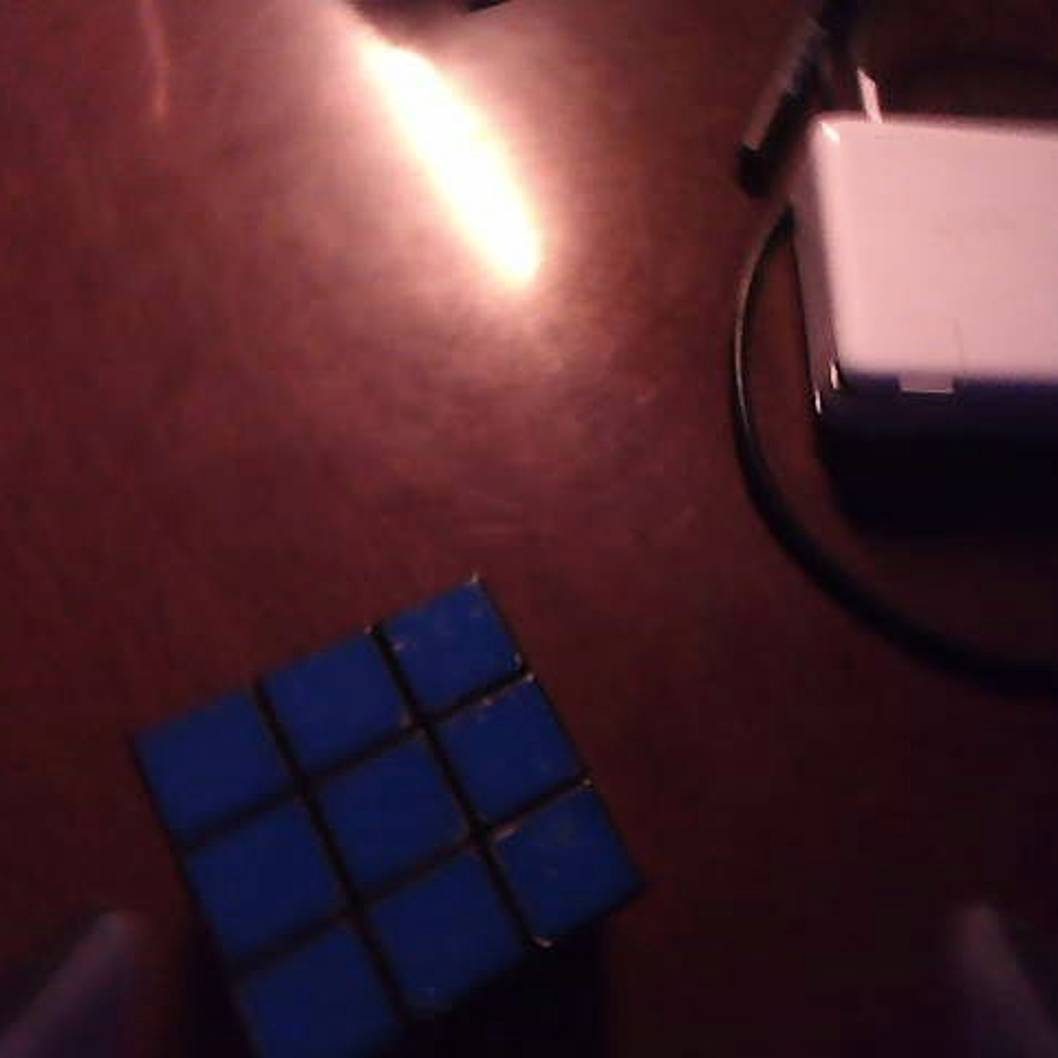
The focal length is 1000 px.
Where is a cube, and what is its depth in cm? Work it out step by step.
Position in the image: (389, 818)
Opposite edges: (364, 765), (416, 862)
Size in pixels = sqrt((416 - 364)^2 + (862 - 765)^2) = 110 px
Real size ≈ 1.6 cm
Depth = focal length * real size / size in pixels = 1000 * 1.6 / 110 = 14.5 cm
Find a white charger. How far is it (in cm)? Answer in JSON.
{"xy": [970, 252], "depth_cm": 24.8}
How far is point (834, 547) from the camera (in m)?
0.24
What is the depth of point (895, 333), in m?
0.24
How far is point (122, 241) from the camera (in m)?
0.25
